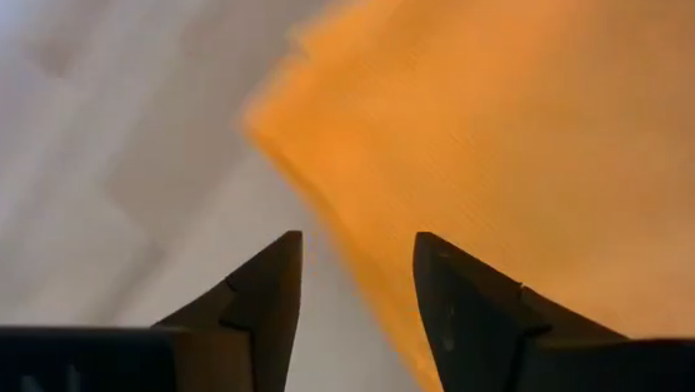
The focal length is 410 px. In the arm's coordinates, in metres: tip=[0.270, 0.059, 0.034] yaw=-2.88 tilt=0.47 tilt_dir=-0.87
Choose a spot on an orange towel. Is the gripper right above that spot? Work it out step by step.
Orange towel: pixel (485, 113)
Going straight down, the gripper lands at: (372, 239)
Error right in the picture ≈ 0.041 m
Error up in the picture ≈ 0.044 m
Picture right, in the arm's axes = (cos(yaw), sin(yaw)) = (cos(-2.88), sin(-2.88)) = (-0.966, -0.259)
Picture up, in the arm's axes = (-sin(yaw), cos(yaw)) = (0.259, -0.966)
Move = error right · picture right + error up · picture up = 0.041 · (-0.966, -0.259) + 0.044 · (0.259, -0.966) = (-0.028, -0.053) m
Target = tip + move = (0.270, 0.059) + (-0.028, -0.053) = (0.242, 0.006) m
Distance to move = √((-0.028)² + (-0.053)²) = 0.060 m
Lined up (within 0.02 m)? 0.060 ≥ 0.02, so no
